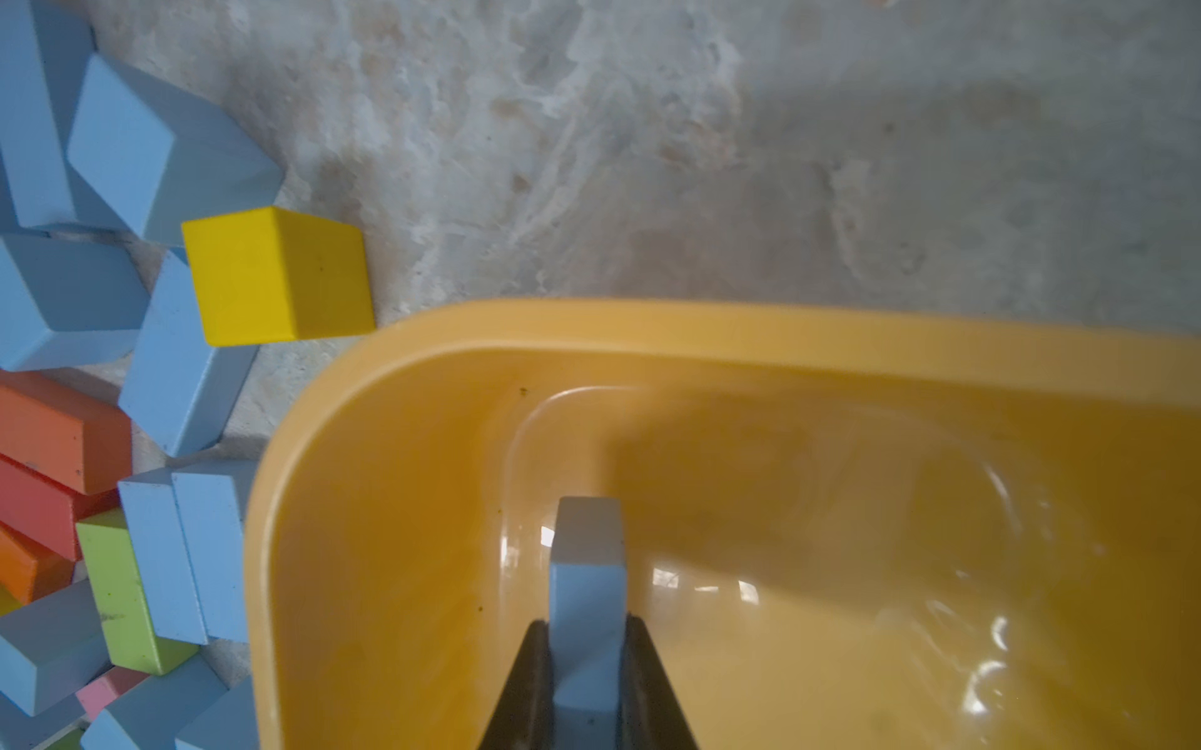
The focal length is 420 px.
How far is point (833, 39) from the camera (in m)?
0.091
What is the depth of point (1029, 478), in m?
0.090
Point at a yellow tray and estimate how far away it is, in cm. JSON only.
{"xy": [911, 509], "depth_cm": 10.0}
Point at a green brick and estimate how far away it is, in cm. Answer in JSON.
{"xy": [144, 652], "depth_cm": 17.2}
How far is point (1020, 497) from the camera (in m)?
0.092
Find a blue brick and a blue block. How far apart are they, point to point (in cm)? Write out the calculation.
Blue brick: pixel (147, 493), depth ≈ 15.3 cm
Blue block: pixel (185, 379), depth ≈ 13.7 cm
Offset in the image plane ≈ 4.8 cm
Depth offset = 15.3 - 13.7 = 1.6 cm
Distance = sqrt(offset in the image plane^2 + depth offset^2) = sqrt(4.8^2 + 1.6^2) = 5.1 cm
